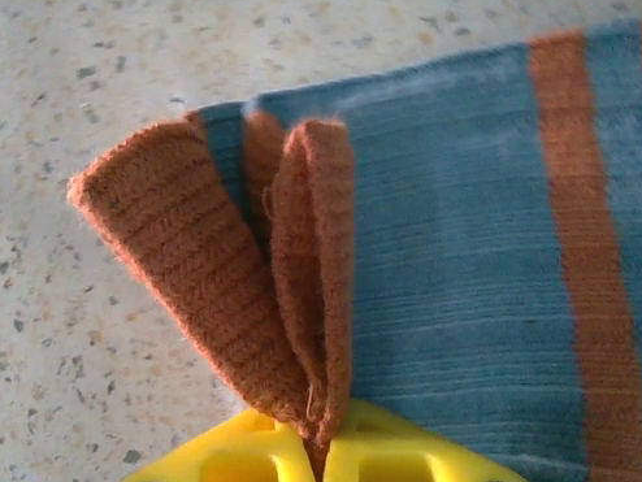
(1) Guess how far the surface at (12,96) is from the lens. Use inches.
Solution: 5.3 inches
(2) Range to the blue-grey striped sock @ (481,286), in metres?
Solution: 0.101 metres
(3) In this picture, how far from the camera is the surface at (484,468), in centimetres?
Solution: 6.6 centimetres
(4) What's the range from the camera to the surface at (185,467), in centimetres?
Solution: 6.7 centimetres
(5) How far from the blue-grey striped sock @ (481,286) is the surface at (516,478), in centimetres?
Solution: 4.2 centimetres
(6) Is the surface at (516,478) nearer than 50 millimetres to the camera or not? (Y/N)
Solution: N
